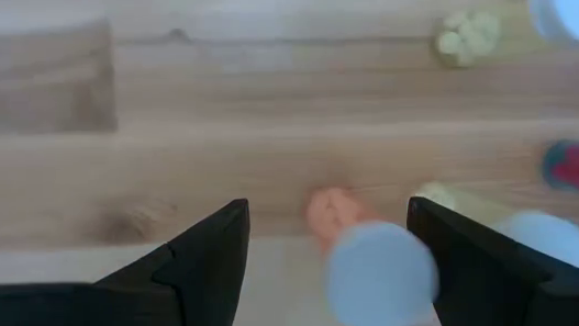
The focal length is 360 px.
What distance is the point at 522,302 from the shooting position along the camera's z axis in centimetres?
6.0

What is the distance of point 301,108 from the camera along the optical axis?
0.139m

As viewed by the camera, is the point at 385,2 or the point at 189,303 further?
the point at 385,2

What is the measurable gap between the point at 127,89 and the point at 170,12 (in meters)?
0.033

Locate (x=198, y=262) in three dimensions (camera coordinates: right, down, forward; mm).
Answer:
(-17, 19, 68)

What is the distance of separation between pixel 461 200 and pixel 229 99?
10.6 cm

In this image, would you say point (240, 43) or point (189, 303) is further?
point (240, 43)

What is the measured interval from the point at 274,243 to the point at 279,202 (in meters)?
0.017

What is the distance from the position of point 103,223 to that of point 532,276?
5.43 inches

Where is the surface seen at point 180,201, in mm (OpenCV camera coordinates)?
(-42, 15, 140)

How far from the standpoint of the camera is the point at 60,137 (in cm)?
13.3

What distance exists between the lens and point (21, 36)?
0.126 metres

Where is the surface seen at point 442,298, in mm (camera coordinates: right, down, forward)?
(38, 33, 87)

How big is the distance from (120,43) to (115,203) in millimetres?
60

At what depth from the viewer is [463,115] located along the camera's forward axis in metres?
0.146

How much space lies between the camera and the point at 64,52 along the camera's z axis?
128 mm

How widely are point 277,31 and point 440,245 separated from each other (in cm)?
9.4

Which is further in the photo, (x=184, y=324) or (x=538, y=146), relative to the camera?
(x=538, y=146)

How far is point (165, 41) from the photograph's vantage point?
0.131m

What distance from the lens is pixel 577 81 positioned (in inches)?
5.86

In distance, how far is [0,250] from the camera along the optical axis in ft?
0.449
